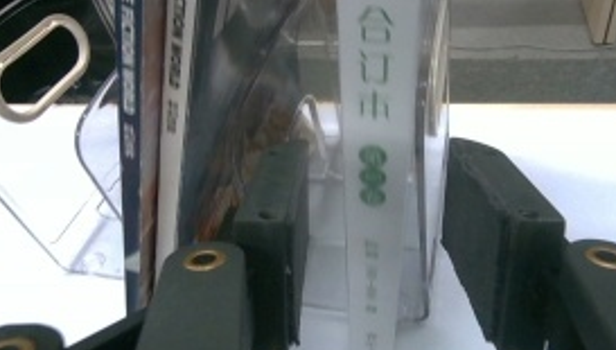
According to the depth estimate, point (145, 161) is 13.5cm from the camera.
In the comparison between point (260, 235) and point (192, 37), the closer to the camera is point (260, 235).
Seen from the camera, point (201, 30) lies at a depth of 10.9cm.
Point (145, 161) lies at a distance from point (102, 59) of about 24.8cm.
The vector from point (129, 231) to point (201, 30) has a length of 7.9cm.
